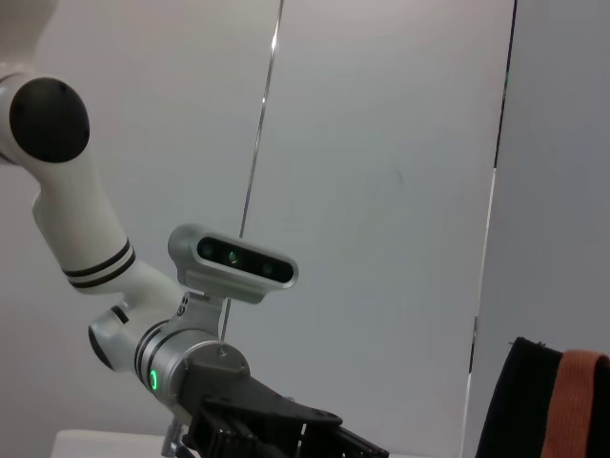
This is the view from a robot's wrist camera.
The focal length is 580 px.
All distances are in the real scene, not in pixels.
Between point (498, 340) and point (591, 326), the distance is 15.9 centimetres.
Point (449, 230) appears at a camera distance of 95.3 centimetres.
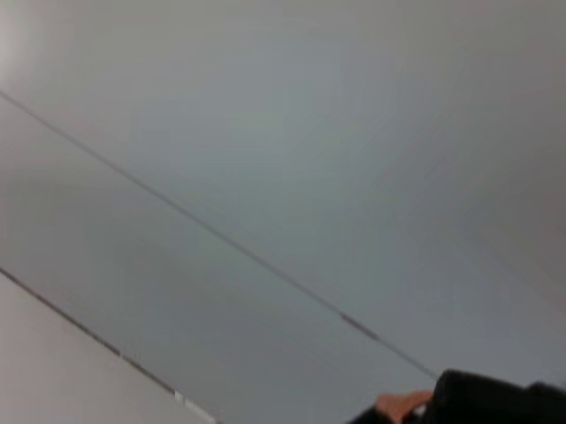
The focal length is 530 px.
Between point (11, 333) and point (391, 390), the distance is 62.7 centimetres.
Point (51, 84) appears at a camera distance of 67.3 centimetres.
